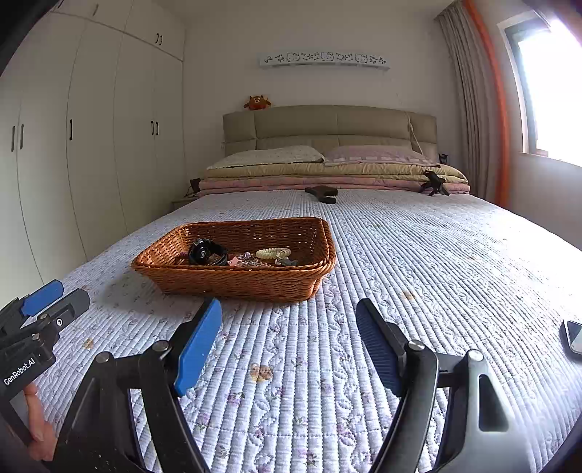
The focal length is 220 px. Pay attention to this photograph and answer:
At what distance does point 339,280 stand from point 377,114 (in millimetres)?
1767

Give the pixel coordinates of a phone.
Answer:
(572, 336)

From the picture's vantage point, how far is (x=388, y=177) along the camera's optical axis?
1.156 meters

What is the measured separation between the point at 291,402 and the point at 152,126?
2001 mm

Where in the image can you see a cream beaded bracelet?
[273, 252]

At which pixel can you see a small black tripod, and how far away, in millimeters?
(432,183), 1052 millimeters

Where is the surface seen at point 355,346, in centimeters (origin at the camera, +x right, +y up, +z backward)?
(6.5, -10.5, -20.0)

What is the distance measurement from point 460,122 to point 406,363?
250.4 centimetres

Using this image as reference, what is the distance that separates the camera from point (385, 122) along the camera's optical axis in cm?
153.9

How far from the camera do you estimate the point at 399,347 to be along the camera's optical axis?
0.068 meters

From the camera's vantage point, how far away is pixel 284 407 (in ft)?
0.468

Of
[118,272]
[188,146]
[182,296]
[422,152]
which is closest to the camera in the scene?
[182,296]

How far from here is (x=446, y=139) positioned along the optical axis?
1.593m

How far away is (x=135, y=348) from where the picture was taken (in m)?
0.190

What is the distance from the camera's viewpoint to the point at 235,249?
40.8 cm

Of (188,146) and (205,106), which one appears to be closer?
(205,106)

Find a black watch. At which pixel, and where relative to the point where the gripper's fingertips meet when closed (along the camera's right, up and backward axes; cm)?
(204,251), offset (-13.6, 2.1, -20.4)

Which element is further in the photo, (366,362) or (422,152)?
(422,152)

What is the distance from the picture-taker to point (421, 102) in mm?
1505

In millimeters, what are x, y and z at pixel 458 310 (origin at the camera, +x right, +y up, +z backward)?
(220, -89, -220)

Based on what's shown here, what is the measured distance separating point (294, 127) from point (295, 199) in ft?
3.384
